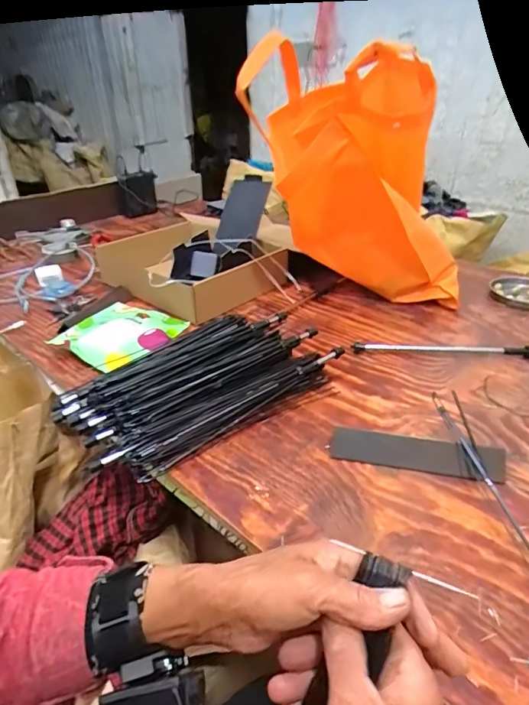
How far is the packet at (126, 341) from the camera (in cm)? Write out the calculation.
Edge pixels: (48, 343), (189, 323)
Physical span ≈ 24.8 cm
Span in pixels = √((189 - 48)² + (343 - 323)²) = 142 px
Focal length ≈ 460 px
Depth = focal length × physical span / span in pixels = 460 × 24.8 / 142 = 80.3 cm
